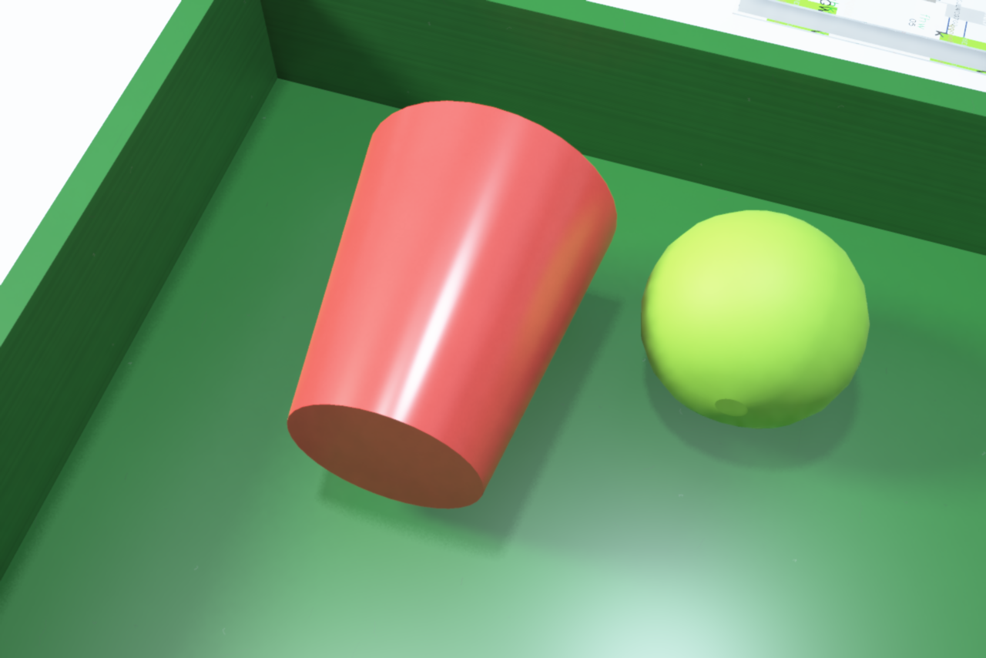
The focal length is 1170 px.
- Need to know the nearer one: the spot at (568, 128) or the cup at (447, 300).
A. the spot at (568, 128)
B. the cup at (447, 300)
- B
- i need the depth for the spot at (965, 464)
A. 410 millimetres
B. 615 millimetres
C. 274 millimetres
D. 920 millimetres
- A
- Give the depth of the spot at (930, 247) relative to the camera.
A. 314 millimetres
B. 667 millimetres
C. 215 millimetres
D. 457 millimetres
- D
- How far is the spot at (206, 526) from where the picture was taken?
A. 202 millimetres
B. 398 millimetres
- B
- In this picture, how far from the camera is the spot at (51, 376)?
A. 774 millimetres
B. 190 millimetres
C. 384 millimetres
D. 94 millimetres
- C
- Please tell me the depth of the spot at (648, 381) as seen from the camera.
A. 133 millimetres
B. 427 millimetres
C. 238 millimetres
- B
